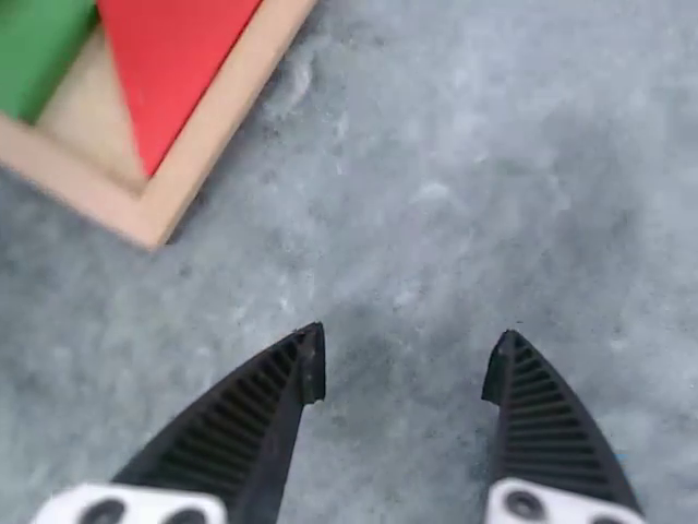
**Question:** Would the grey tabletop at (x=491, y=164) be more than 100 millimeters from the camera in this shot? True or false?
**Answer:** true

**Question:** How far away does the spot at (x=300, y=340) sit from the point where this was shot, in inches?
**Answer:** about 4.7 inches

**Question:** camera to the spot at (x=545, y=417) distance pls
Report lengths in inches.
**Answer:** about 3.7 inches

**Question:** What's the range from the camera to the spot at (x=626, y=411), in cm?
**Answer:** about 15.6 centimeters

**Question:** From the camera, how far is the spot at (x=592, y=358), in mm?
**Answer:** about 154 millimeters

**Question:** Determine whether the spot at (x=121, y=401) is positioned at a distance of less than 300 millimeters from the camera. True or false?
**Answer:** true

